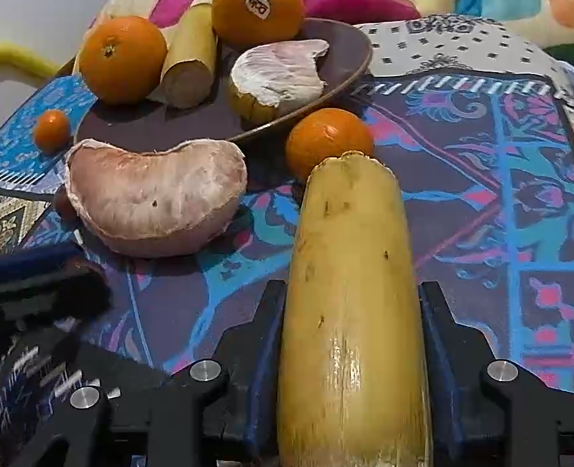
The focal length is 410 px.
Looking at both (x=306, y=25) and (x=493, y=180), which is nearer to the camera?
(x=493, y=180)

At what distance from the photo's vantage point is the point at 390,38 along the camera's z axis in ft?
0.841

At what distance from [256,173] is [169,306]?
75 mm

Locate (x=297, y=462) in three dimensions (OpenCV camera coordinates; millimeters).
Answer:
(1, 49, 77)

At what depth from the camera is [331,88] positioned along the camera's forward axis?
0.615ft

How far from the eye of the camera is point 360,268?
10.2 cm

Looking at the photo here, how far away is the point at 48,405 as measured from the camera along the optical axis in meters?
0.123

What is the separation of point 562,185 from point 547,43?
0.353 meters

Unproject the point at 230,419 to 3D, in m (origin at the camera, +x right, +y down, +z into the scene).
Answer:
(-0.012, 0.036, 0.073)

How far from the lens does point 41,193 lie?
0.234m

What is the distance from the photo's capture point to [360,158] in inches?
5.30

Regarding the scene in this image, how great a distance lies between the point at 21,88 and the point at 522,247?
1.546 meters

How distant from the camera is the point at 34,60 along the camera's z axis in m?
1.153

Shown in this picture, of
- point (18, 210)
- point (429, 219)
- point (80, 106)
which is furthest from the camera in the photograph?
point (80, 106)

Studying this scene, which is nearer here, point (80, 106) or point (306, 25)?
point (306, 25)

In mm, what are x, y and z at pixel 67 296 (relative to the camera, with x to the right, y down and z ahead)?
(-82, 25, 135)

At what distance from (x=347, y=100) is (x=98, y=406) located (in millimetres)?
194

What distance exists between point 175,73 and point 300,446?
215mm

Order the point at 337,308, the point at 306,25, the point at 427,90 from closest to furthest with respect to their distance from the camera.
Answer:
the point at 337,308 < the point at 427,90 < the point at 306,25

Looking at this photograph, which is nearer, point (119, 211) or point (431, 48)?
point (119, 211)

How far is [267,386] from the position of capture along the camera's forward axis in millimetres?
85

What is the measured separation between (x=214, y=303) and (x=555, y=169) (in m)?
0.149

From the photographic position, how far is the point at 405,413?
0.078 metres
